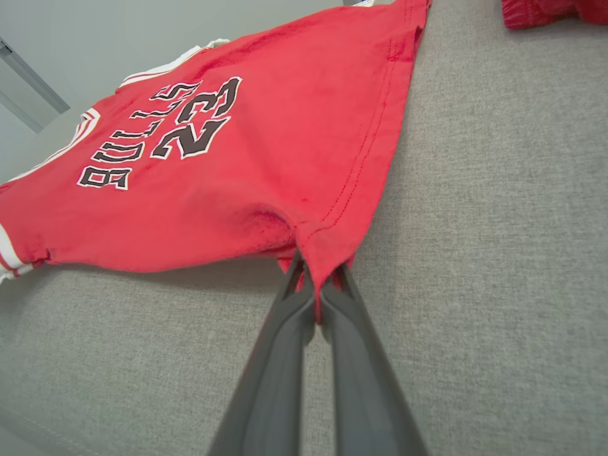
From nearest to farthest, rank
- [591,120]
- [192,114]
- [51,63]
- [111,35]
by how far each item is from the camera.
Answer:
[591,120]
[192,114]
[111,35]
[51,63]

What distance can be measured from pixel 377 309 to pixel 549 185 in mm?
93

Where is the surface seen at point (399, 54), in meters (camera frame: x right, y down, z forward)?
(0.066, -0.120, 0.212)

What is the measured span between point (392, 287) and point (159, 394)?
5.20 inches

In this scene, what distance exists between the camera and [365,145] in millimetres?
175

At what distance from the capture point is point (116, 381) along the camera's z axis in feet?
0.577

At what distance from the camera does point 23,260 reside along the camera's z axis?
23.1 centimetres

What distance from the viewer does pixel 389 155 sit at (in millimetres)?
166

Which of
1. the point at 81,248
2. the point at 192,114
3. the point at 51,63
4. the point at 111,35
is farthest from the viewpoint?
the point at 51,63

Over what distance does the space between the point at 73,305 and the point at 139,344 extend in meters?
0.079

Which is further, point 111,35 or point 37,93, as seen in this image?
point 37,93

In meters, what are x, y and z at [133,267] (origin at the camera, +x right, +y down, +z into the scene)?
(-0.107, 0.025, 0.195)

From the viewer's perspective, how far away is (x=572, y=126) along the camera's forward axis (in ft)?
0.470

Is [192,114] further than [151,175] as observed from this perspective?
Yes

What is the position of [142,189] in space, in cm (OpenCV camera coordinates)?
(-12.4, -3.0, 23.8)

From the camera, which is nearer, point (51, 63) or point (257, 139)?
point (257, 139)

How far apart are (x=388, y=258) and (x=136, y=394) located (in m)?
0.153

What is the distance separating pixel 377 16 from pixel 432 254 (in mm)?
227

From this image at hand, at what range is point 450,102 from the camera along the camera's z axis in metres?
0.179

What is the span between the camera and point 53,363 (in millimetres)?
199

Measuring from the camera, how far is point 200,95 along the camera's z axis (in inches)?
11.36

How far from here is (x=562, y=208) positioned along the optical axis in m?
0.126

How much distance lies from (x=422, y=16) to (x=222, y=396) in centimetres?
29.0
